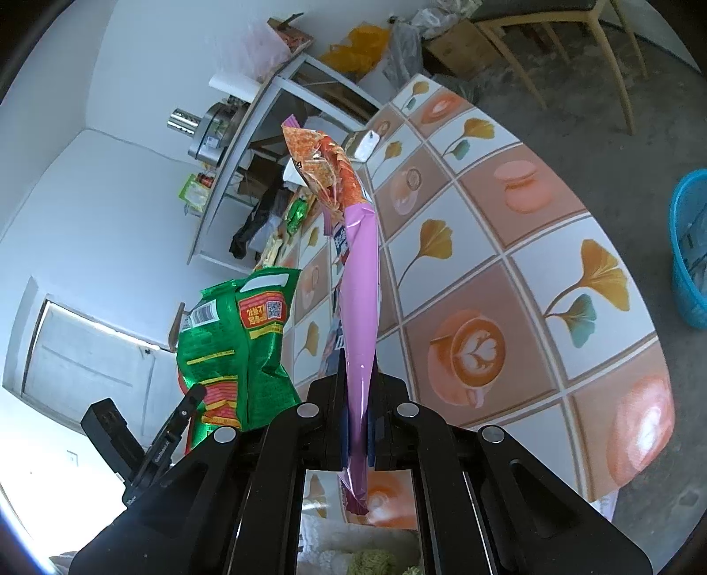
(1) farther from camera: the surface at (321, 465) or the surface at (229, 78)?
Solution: The surface at (229, 78).
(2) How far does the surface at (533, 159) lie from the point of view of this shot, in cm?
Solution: ~17.2 cm.
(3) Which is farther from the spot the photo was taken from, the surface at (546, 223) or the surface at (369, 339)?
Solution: The surface at (546, 223).
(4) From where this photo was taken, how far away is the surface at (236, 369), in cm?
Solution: ~24.4 cm.
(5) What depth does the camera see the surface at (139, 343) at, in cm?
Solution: ~153.8 cm.
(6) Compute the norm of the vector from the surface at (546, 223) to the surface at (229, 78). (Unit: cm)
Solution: ~90.7 cm.
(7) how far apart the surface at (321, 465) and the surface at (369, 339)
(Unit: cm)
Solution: ~4.5 cm.
